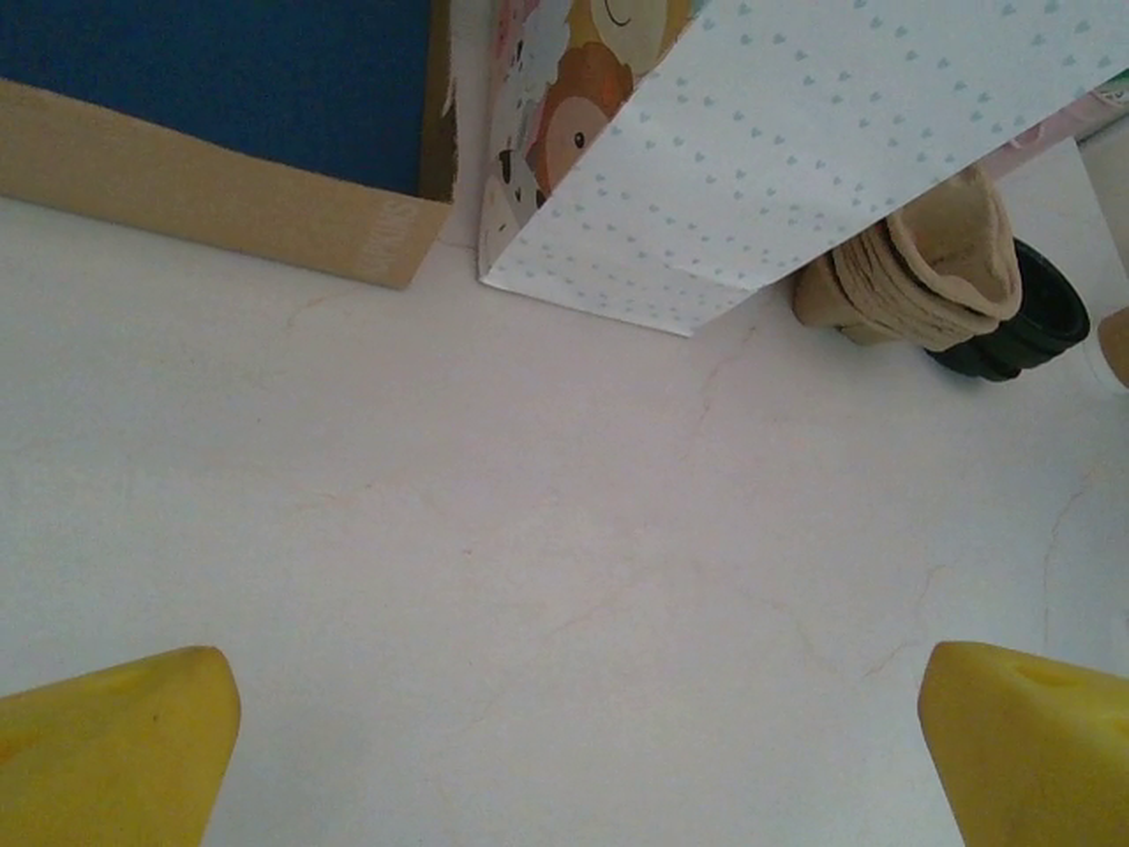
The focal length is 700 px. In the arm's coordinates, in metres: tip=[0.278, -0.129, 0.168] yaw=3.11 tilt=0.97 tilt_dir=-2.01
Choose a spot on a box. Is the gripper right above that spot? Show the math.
Box: at (688, 149)
Going straight down, the gripper lands at: (333, 704)
Error right in the picture: about 0.068 m
Error up in the picture: about 0.164 m
Picture right, in the arm's axes = (cos(yaw), sin(yaw)) = (cos(3.11), sin(3.11)) = (-1.000, 0.032)
Picture up, in the arm's axes = (-sin(yaw), cos(yaw)) = (-0.032, -1.000)
Move = error right * picture right + error up * picture up = 0.068 * (-1.000, 0.032) + 0.164 * (-0.032, -1.000) = (-0.073, -0.162) m
Target = tip + move = (0.278, -0.129) + (-0.073, -0.162) = (0.205, -0.291) m
Length of the move = sqrt((-0.073)^2 + (-0.162)^2) = 0.178 m
Lined up (within 0.02 m)? 0.178 >= 0.02, so no
